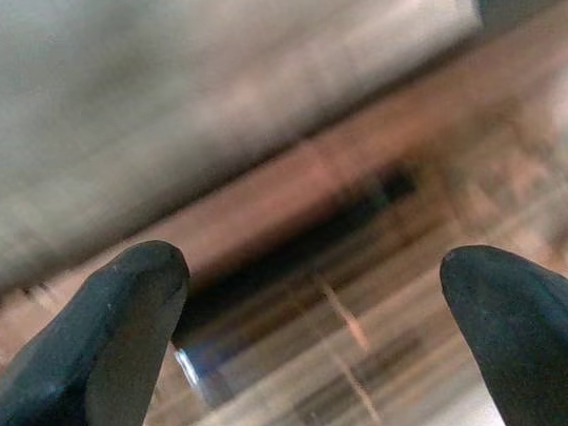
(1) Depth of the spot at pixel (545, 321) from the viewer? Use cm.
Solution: roughly 6.5 centimetres
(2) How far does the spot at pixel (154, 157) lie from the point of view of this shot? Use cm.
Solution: roughly 15.4 centimetres
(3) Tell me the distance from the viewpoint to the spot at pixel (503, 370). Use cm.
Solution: roughly 7.9 centimetres
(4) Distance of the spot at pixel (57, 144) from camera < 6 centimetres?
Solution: no
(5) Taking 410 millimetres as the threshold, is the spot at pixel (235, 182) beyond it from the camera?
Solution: no
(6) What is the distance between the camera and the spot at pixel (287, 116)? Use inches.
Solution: roughly 6.8 inches
